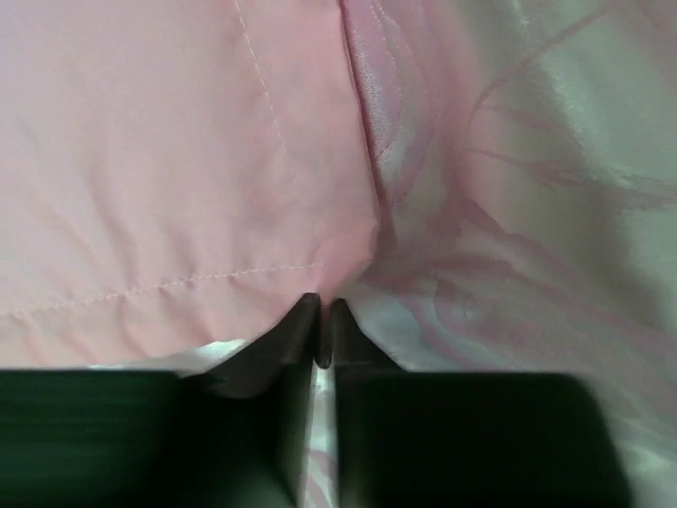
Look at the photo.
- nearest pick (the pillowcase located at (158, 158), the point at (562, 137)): The point at (562, 137).
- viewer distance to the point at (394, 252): 5.6in.
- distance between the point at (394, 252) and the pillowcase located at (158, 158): 3.4in.
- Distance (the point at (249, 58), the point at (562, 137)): 3.6in.
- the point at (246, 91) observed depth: 5.0in.
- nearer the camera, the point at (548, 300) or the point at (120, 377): The point at (120, 377).
